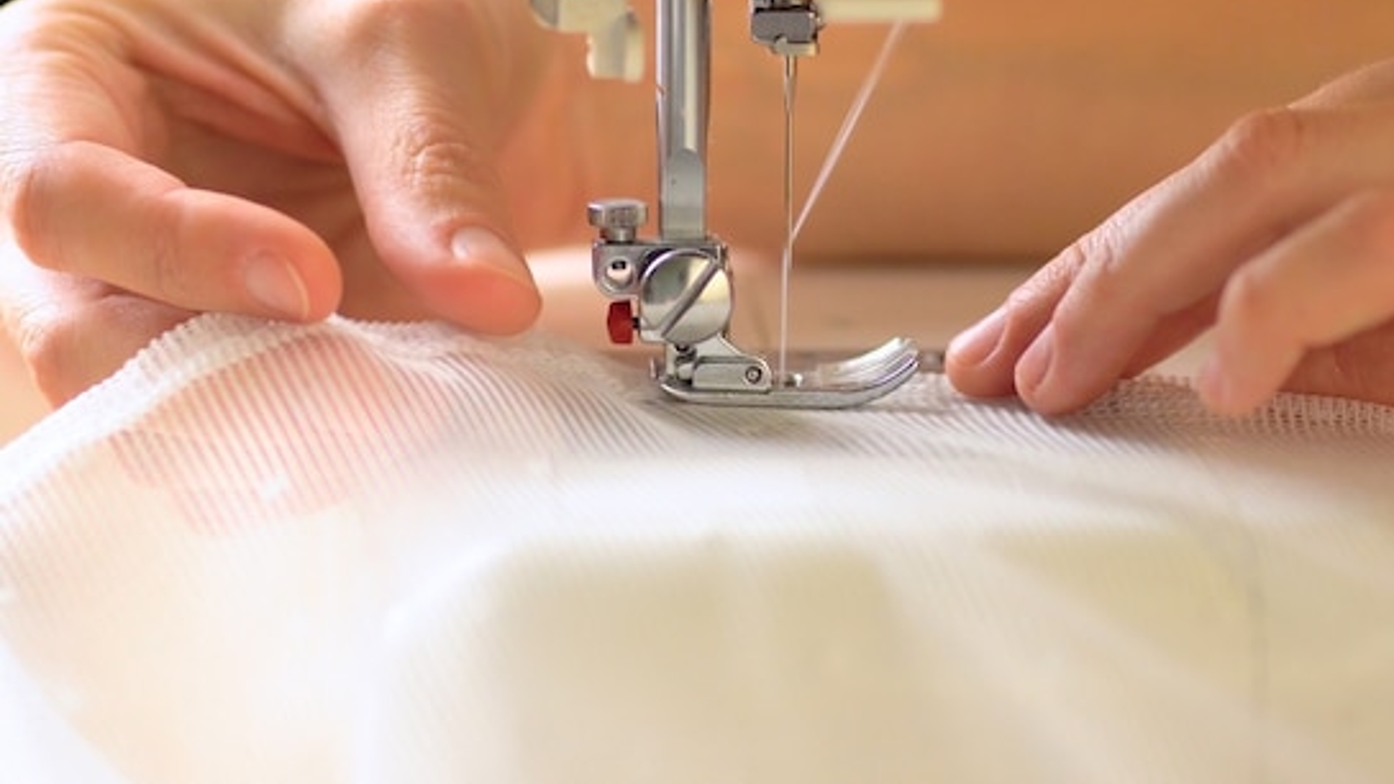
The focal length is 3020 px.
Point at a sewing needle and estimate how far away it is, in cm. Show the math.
Location: (787, 213)
Edges: (782, 385), (790, 55)
Span in the image = √((790 − 782)² + (385 − 55)²) = 330 px
True span ≈ 3.3 cm
Depth = focal length × true span ÷ span in the image = 3020 × 3.3 ÷ 330 = 30.2 cm
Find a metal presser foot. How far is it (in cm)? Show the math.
Location: (703, 324)
Edges: (593, 254), (872, 400)
Span in the image = √((872 − 593)² + (400 − 254)²) = 315 px
True span ≈ 3.1 cm
Depth = focal length × true span ÷ span in the image = 3020 × 3.1 ÷ 315 = 29.7 cm
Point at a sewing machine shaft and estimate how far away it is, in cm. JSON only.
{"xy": [685, 247], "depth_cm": 29.1}
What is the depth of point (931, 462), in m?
0.274
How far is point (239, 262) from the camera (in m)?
0.279
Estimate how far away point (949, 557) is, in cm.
25.4
